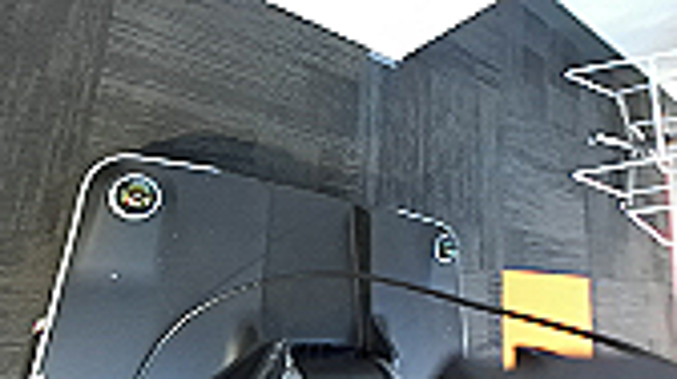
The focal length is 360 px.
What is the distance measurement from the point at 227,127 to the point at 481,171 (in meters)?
0.89

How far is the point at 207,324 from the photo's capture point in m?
0.45

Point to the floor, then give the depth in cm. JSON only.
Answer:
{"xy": [251, 90], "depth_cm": 82.5}

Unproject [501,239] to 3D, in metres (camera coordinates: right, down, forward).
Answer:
(0.594, 0.143, 1.275)

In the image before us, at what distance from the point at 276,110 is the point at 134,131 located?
0.30 metres

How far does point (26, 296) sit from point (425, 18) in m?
0.99

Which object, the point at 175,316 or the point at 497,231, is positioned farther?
the point at 497,231

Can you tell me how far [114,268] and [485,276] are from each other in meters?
1.10

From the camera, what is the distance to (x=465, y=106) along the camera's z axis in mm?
1258

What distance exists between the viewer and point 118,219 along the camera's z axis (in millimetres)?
421

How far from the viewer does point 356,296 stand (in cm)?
61.0

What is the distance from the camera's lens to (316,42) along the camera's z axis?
0.94 m

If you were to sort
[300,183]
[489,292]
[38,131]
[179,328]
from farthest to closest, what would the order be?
[489,292]
[300,183]
[38,131]
[179,328]

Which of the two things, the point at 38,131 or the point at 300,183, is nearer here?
the point at 38,131

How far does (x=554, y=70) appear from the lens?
65.28 inches

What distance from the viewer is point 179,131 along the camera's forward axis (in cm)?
72.9

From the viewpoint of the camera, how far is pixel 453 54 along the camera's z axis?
4.120ft

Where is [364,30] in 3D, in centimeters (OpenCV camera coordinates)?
(8.2, -45.0, 95.7)
